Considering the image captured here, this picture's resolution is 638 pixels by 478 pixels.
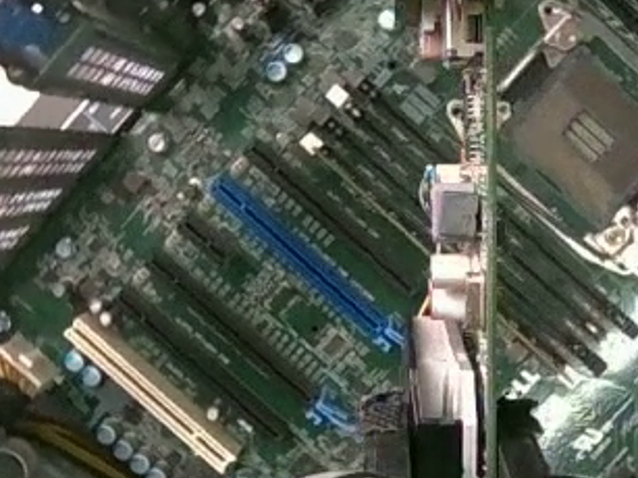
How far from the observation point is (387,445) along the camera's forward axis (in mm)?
133

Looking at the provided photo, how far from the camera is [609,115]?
1.058 ft

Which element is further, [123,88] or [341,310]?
[341,310]

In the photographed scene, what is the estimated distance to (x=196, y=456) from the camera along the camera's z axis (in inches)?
13.89

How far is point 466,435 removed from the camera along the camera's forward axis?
13.4 centimetres

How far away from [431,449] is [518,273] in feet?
0.686

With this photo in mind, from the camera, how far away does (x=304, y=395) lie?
1.116 ft

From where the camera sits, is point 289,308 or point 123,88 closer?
point 123,88

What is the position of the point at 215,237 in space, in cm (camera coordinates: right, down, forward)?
(-4.1, -0.1, 33.7)

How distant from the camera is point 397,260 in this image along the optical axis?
1.108ft

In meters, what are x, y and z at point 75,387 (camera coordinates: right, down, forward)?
(-0.101, 0.062, 0.358)

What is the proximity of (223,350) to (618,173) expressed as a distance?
17.9cm

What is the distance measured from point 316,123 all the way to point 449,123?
0.056 meters

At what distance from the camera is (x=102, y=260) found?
0.351m

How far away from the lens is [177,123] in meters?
0.342

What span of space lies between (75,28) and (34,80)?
0.019m

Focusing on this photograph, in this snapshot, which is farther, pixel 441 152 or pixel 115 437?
pixel 115 437

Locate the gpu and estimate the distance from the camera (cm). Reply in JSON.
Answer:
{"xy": [447, 306], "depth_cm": 15.3}
